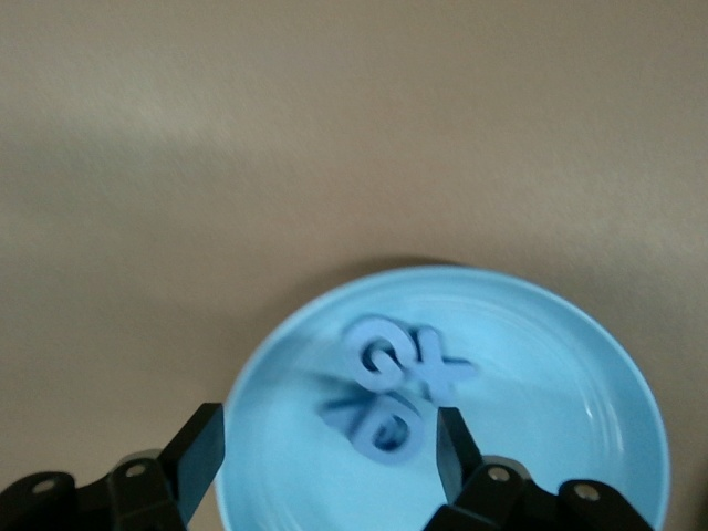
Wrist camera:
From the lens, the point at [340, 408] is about 0.212 metres away.
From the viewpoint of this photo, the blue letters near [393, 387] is 0.206 metres away.
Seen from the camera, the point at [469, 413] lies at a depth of 0.213 metres.
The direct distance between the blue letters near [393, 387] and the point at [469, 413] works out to 0.042 metres.
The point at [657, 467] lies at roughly 0.187 metres from the camera.
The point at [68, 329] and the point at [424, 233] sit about 0.187 metres from each other.
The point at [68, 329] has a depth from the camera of 0.216 metres.
